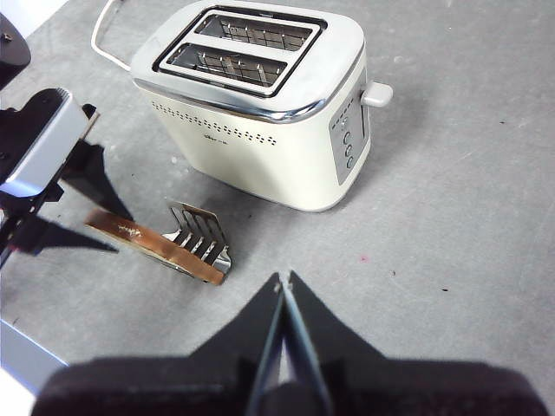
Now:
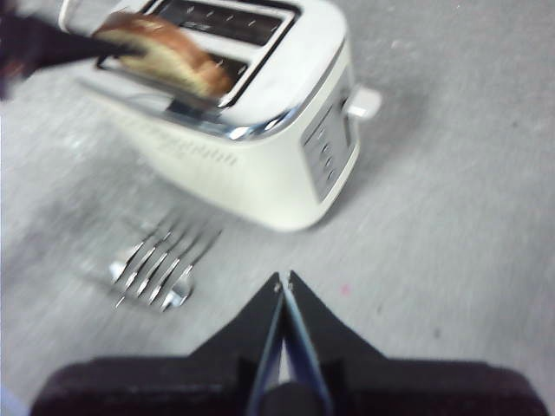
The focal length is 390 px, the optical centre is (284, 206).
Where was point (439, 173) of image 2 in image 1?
[440, 162]
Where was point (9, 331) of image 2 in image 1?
[58, 306]
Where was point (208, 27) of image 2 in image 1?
[246, 38]
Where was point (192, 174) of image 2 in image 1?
[230, 161]
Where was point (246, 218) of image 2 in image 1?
[273, 204]
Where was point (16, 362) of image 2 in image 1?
[67, 332]
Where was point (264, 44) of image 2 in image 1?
[297, 49]
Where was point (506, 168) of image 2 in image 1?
[496, 157]
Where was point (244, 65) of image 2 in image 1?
[283, 64]
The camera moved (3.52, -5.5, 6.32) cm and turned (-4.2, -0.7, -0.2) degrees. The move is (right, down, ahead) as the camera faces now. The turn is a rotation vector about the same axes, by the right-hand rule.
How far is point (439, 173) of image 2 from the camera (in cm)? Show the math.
Match in image 1: (440, 162)
Lens distortion: small
Corrected for the turn = (440, 162) rotated by (4.2, 0.7, 0.2) degrees = (448, 133)
Parallax in y = 133 − 173 = -40 px
Pixels from centre = 133 − 206 = -73 px
Depth = (focal length × move down − pixels from centre × move ahead) / parallax = (390 × (-5.5) − (-73) × 6.32) / (-40) = (-2145 − (-461.36)) / (-40) = -1683.64 / (-40) = 42.1 cm
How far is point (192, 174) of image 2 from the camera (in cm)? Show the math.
Match in image 1: (230, 161)
Lens distortion: small
Corrected for the turn = (230, 161) rotated by (4.2, 0.7, 0.2) degrees = (234, 132)
Parallax in x = 234 − 192 = 42 px
Pixels from centre = 234 − 284 = -50 px
Depth = (focal length × move right − pixels from centre × move ahead) / parallax = (390 × 3.52 − (-50) × 6.32) / 42 = (1372.8 − (-316)) / 42 = 1688.8 / 42 = 40.2 cm
